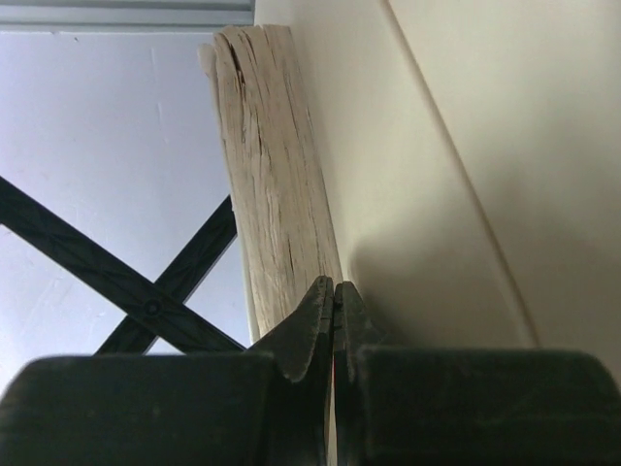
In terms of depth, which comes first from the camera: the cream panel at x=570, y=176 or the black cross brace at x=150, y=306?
the cream panel

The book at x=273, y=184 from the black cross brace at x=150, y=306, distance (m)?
0.171 m

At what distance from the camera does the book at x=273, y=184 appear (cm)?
16.7 cm

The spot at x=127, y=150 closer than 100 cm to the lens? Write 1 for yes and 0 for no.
1

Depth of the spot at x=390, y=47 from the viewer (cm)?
10.7 cm

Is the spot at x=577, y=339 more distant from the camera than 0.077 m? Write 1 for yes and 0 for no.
0

